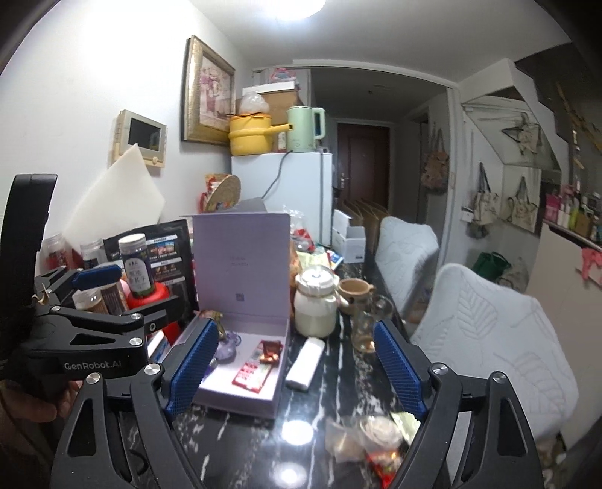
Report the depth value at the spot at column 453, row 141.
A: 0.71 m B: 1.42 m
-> B
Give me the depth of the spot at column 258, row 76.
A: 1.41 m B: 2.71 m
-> A
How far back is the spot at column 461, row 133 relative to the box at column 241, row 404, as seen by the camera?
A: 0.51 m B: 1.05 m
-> B
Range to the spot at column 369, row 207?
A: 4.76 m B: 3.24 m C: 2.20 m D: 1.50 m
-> D
